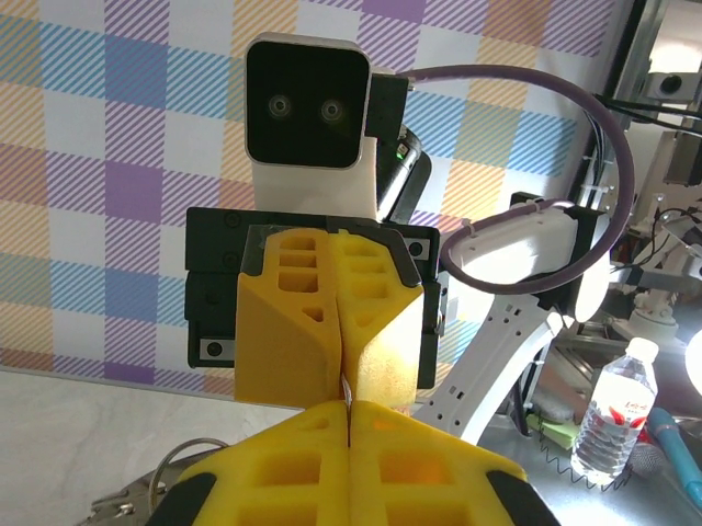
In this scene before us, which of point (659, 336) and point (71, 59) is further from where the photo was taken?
point (659, 336)

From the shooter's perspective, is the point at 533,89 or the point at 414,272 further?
the point at 533,89

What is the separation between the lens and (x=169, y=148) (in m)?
0.653

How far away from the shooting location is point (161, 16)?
595 millimetres

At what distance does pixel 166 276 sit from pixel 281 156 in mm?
629

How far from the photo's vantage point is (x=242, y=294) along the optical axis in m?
0.107

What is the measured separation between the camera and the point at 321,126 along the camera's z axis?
150 millimetres

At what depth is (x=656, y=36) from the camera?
0.596 metres

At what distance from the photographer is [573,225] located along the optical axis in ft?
1.294

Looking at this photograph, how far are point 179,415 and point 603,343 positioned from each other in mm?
1057

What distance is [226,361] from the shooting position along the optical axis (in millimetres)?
170

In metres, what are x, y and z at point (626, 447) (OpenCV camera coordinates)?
(0.408, 0.265, 0.616)

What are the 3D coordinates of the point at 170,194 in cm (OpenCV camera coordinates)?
(-27.4, -11.0, 67.5)

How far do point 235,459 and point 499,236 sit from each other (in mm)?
332

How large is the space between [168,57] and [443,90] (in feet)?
1.318

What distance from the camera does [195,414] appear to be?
0.647 m
